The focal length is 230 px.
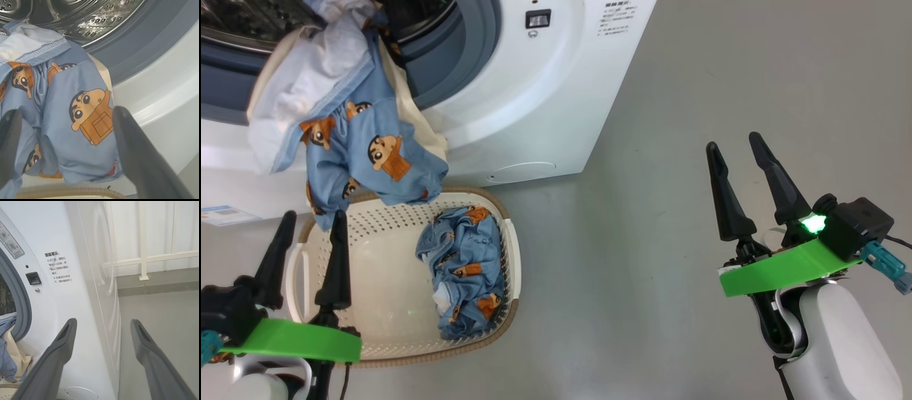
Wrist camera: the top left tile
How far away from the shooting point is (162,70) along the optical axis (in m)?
0.278

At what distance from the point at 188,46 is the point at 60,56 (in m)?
0.141

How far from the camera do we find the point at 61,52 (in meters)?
0.235

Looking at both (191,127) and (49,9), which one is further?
(49,9)

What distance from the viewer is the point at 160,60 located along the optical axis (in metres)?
0.266

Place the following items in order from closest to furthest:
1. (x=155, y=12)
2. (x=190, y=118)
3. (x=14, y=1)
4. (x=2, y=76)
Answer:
1. (x=2, y=76)
2. (x=155, y=12)
3. (x=190, y=118)
4. (x=14, y=1)

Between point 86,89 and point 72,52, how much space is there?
0.049 m

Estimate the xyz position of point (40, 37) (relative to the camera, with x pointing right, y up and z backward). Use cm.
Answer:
(-6.2, 6.5, -23.4)

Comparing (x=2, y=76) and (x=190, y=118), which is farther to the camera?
(x=190, y=118)

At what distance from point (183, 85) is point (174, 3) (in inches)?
4.20

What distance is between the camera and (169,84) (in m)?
0.297

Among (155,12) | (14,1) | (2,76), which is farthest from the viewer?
(14,1)

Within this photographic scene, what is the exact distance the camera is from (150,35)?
247 millimetres

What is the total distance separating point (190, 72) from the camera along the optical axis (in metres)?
0.288

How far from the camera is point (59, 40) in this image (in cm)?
24.0

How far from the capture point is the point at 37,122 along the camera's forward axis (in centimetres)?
20.5

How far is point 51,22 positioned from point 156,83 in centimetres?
31.7

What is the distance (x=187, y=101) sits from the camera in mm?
304

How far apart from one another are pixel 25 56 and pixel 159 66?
0.496 ft

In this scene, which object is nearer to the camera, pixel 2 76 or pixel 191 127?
pixel 2 76

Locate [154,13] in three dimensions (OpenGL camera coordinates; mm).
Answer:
(59, 93, -250)

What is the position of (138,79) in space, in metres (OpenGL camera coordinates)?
(0.045, 0.024, -0.279)

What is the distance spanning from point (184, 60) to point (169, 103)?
6.0cm
